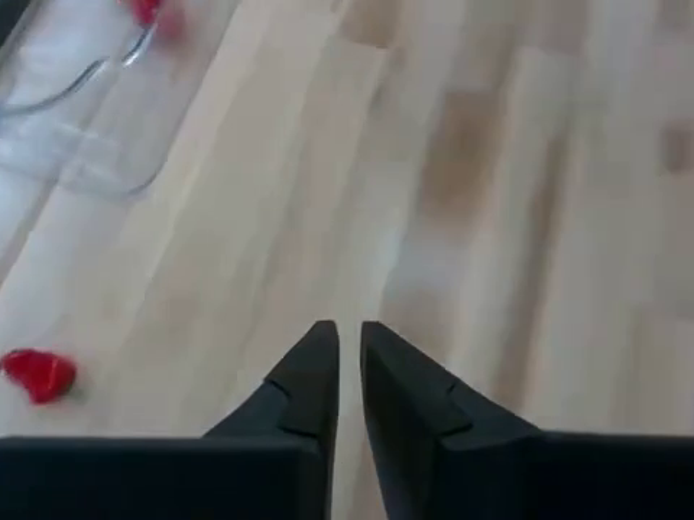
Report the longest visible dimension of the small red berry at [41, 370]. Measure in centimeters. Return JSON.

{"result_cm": 3.3}

